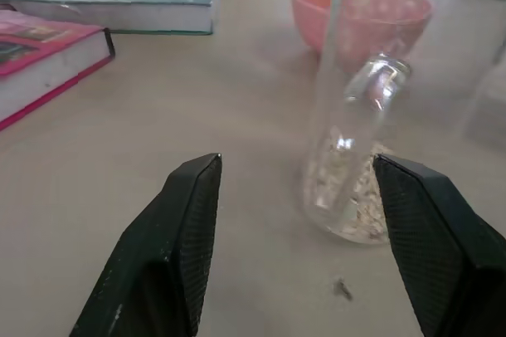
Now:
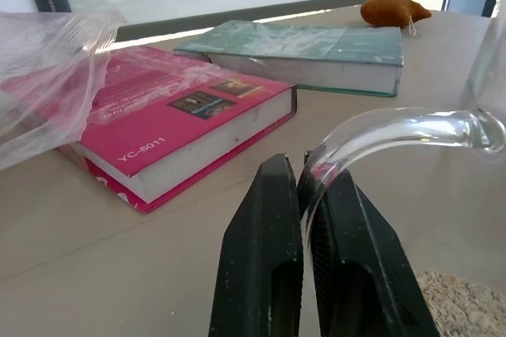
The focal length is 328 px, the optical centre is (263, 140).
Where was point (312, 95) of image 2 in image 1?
[131, 39]
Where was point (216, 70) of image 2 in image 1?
[18, 18]
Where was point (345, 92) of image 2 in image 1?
[166, 34]
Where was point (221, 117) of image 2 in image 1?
[18, 63]
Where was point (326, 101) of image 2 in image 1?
[147, 43]
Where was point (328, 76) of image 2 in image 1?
[147, 19]
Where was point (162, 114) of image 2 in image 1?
out of view
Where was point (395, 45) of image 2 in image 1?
out of view
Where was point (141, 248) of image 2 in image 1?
out of view
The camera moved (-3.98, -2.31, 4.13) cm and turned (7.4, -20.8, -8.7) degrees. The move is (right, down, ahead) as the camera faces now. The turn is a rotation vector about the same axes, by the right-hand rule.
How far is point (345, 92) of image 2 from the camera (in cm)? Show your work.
In image 1: (166, 34)
Lens distortion: small
With the camera's turn undone = (166, 34) rotated by (-7.4, 20.8, 8.7) degrees = (301, 78)
Disparity in x = 301 - 345 = -44 px
Pixels from centre = 301 - 263 = 38 px
Depth = (focal length × move right - pixels from centre × move ahead) / disparity = (328 × (-3.98) - 38 × 4.13) / (-44) = (-1305.44 - 156.94) / (-44) = -1462.38 / (-44) = 33.2 cm
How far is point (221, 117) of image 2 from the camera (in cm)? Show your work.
In image 1: (18, 63)
Lens distortion: too large to triangulate
Estimated depth ≈ 23.2 cm
